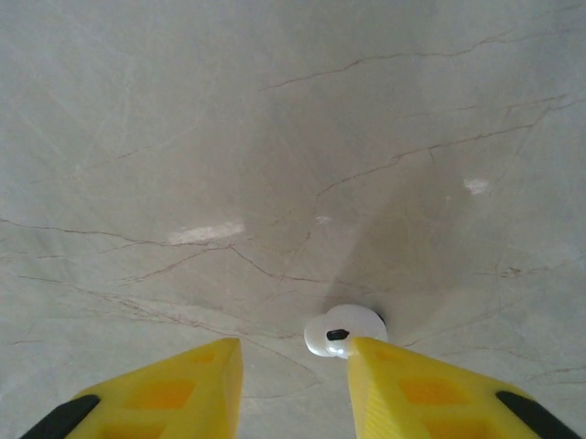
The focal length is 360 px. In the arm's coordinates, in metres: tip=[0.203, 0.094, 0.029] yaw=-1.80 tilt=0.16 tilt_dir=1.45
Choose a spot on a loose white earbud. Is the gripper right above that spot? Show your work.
Loose white earbud: pixel (343, 331)
Spot straight below the gripper: (304, 302)
Gap right in the image ≈ 0.012 m
Gap up in the image ≈ -0.003 m
Image right, in the arm's axes = (cos(yaw), sin(yaw)) = (cos(-1.80), sin(-1.80)) = (-0.227, -0.974)
Image up, in the arm's axes = (-sin(yaw), cos(yaw)) = (0.974, -0.227)
Move = gap right × image right + gap up × image up = 0.012 × (-0.227, -0.974) + (-0.003) × (0.974, -0.227) = (-0.006, -0.011) m
Goal = tip + move = (0.203, 0.094) + (-0.006, -0.011) = (0.197, 0.083) m
Distance to move = √((-0.006)² + (-0.011)²) = 0.013 m
Lined up (within 0.02 m)? 0.013 < 0.02, so yes
